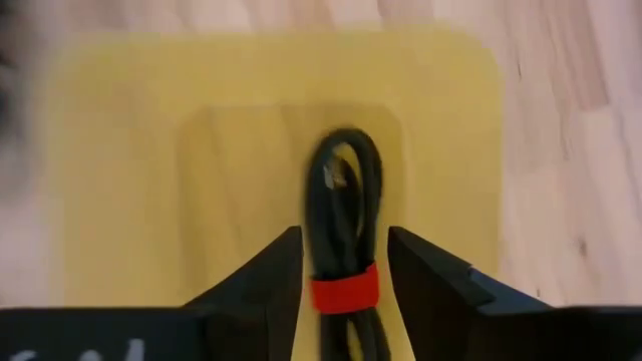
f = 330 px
Is there a single yellow tray in this image? Reply YES or NO.
YES
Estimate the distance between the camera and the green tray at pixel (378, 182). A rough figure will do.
no green tray in this image
Estimate the true distance between the spot at (541, 290) and the spot at (295, 239). A rough figure will do.
approx. 15 cm
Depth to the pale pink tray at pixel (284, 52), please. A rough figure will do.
not found
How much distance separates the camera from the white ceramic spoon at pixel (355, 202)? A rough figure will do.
not found
